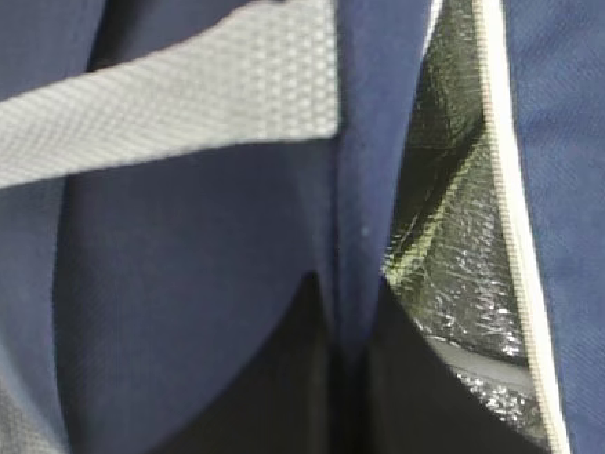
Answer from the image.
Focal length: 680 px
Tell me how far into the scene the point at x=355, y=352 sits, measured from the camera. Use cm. I'd estimate 9.7 cm.
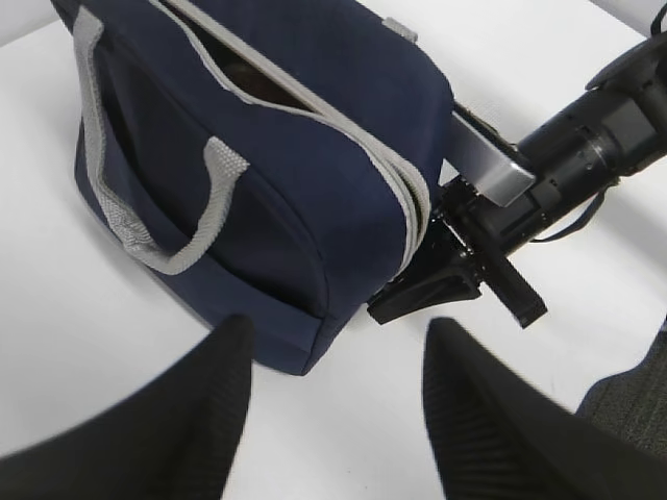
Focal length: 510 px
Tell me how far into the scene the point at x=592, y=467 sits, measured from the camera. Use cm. I'd estimate 6.3 cm.
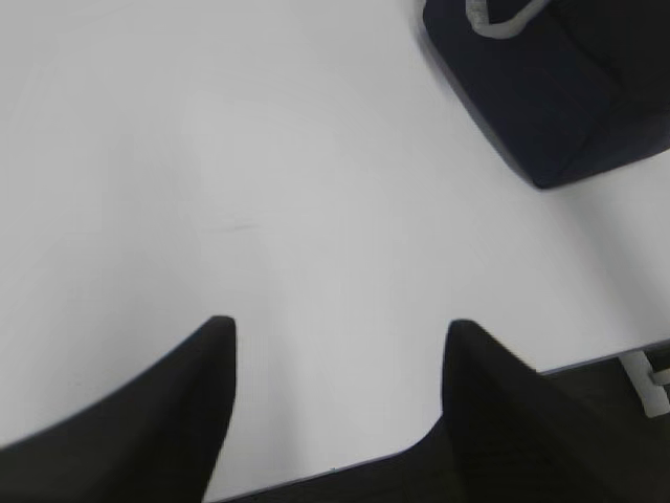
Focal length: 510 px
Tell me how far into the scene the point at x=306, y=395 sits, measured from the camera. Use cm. I'd estimate 35.0 cm.
